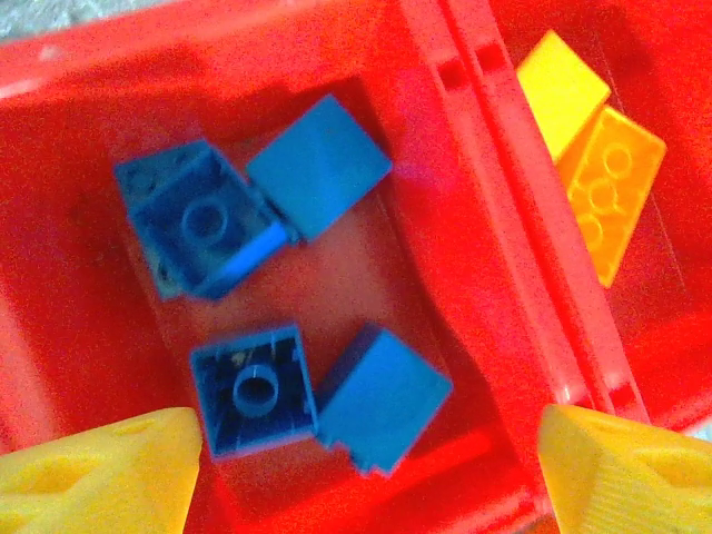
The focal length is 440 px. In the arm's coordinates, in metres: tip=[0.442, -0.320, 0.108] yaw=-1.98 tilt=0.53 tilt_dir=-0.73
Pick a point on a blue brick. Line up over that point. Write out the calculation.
Blue brick: pixel (379, 397)
Spot straight below the gripper: (340, 385)
Offset right in the image ~ 0.014 m
Offset up in the image ~ -0.004 m
Image right, in the arm's axes = (cos(yaw), sin(yaw)) = (cos(-1.98), sin(-1.98)) = (-0.398, -0.917)
Image up, in the arm's axes = (-sin(yaw), cos(yaw)) = (0.917, -0.398)
Move = offset right * image right + offset up * image up = 0.014 * (-0.398, -0.917) + (-0.004) * (0.917, -0.398) = (-0.009, -0.011) m
Target = tip + move = (0.442, -0.320) + (-0.009, -0.011) = (0.433, -0.331) m
Distance to move = sqrt((-0.009)**2 + (-0.011)**2) = 0.014 m
Lined up to begin with (within 0.02 m)? 0.014 < 0.02, so yes
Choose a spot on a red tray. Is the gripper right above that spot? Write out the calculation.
Red tray: pixel (463, 255)
Spot straight below the gripper: (340, 385)
Offset right in the image ~ 0.034 m
Offset up in the image ~ 0.041 m
Image right, in the arm's axes = (cos(yaw), sin(yaw)) = (cos(-1.98), sin(-1.98)) = (-0.398, -0.917)
Image up, in the arm's axes = (-sin(yaw), cos(yaw)) = (0.917, -0.398)
Move = offset right * image right + offset up * image up = 0.034 * (-0.398, -0.917) + 0.041 * (0.917, -0.398) = (0.024, -0.047) m
Target = tip + move = (0.442, -0.320) + (0.024, -0.047) = (0.466, -0.367) m
Distance to move = sqrt(0.024**2 + (-0.047)**2) = 0.053 m
Lined up (within 0.02 m)? 0.053 >= 0.02, so no
